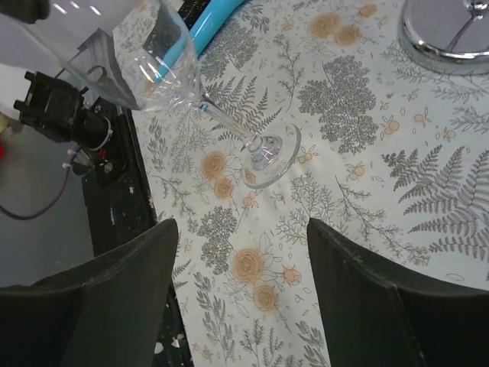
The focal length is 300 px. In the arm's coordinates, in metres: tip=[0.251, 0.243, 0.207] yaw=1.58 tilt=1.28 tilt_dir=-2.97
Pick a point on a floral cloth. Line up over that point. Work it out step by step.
Floral cloth: pixel (391, 167)
Where the gripper would land: (328, 264)
Gap right in the image ≈ 0.073 m
Gap up in the image ≈ 0.092 m
Image right, in the arm's axes = (cos(yaw), sin(yaw)) = (cos(1.58), sin(1.58)) = (-0.009, 1.000)
Image up, in the arm's axes = (-sin(yaw), cos(yaw)) = (-1.000, -0.009)
Move = gap right * image right + gap up * image up = 0.073 * (-0.009, 1.000) + 0.092 * (-1.000, -0.009) = (-0.093, 0.072) m
New position = tip + move = (0.251, 0.243) + (-0.093, 0.072) = (0.158, 0.315) m
Distance to move = sqrt((-0.093)^2 + 0.072^2) = 0.118 m
Already lined up (within 0.02 m)? 0.118 >= 0.02, so no
